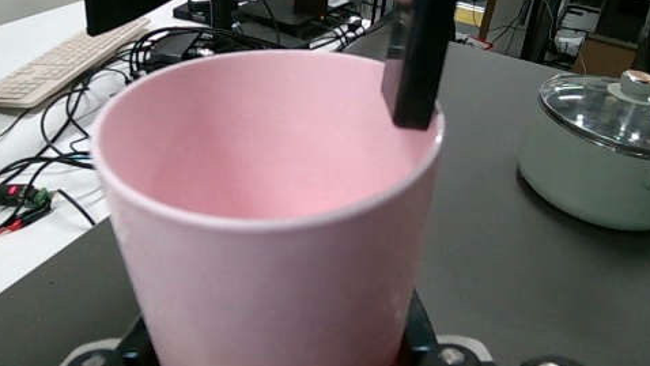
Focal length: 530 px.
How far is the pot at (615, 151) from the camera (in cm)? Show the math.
Physical size: about 21.5 cm
Opposite edges: (594, 223), (644, 73)
Size in the image = sqrt((644 - 594)^2 + (223 - 73)^2) = 158 px
Distance from the camera = focal length * physical size / size in the image = 530 * 21.5 / 158 = 72.1 cm
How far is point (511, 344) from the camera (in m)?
0.561
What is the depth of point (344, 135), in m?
0.139
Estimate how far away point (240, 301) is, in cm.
8.4
